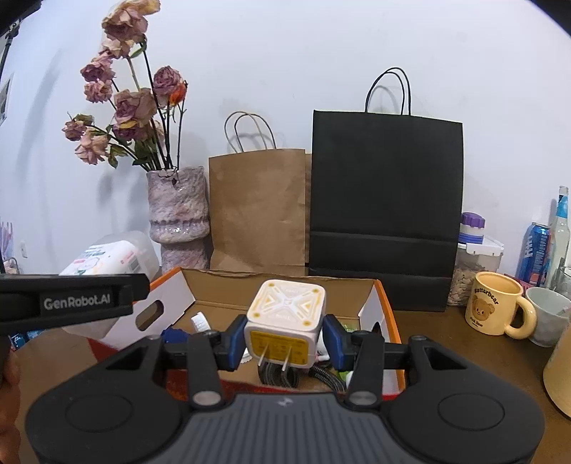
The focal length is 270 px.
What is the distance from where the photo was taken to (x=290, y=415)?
5.1 cm

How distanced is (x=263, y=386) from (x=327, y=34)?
1.996ft

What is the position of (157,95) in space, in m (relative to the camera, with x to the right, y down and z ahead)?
(-0.214, -0.268, 0.340)

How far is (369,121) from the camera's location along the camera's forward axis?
361mm

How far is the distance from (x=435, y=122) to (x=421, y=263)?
0.233 m

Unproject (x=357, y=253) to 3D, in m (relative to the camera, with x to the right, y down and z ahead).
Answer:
(0.115, -0.007, 0.423)

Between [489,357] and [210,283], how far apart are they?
1.493 feet

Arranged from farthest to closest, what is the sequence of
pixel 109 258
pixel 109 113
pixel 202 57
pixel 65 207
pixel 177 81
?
pixel 65 207
pixel 109 113
pixel 202 57
pixel 177 81
pixel 109 258

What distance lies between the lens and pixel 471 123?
1.291 ft

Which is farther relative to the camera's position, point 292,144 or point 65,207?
point 65,207

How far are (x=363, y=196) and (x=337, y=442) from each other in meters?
0.393

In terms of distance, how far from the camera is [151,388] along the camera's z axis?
0.055 metres

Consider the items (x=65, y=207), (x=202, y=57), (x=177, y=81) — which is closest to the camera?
(x=177, y=81)

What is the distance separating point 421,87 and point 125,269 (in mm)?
568

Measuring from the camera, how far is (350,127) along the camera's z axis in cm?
37.1

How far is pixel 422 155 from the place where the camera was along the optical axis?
13.82 inches

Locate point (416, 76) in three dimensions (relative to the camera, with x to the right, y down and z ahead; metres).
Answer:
(0.260, -0.362, 0.392)

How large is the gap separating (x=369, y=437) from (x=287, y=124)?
53.9 centimetres

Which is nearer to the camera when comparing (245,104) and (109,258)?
(109,258)

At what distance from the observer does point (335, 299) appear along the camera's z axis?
1.308 feet

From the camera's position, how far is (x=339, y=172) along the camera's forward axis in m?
0.395

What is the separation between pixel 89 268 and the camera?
140mm

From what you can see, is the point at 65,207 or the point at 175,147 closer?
the point at 175,147
